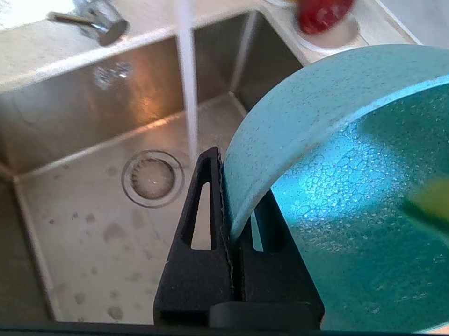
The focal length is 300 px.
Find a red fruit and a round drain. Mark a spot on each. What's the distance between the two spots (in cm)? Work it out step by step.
Red fruit: at (326, 19), depth ~ 42.0 cm
Round drain: at (152, 173), depth ~ 58.5 cm
Difference across the image ~ 34.4 cm
Depth difference = 58.5 - 42.0 = 16.5 cm
Total distance = sqrt(difference across the image**2 + depth difference**2) = sqrt(34.4**2 + 16.5**2) = 38.2 cm
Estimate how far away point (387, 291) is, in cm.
15.6
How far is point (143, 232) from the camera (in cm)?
53.9
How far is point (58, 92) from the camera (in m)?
0.442
